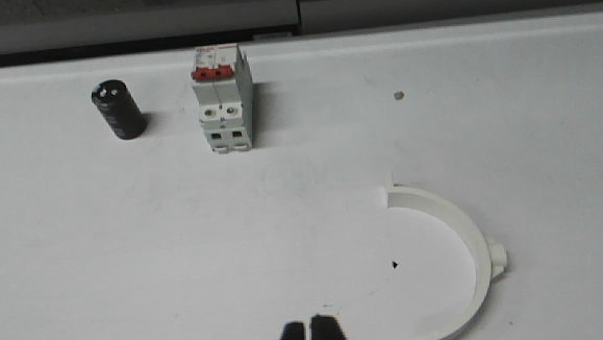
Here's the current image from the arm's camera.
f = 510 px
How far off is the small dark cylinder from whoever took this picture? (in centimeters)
about 42.4 cm
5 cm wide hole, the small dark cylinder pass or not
yes
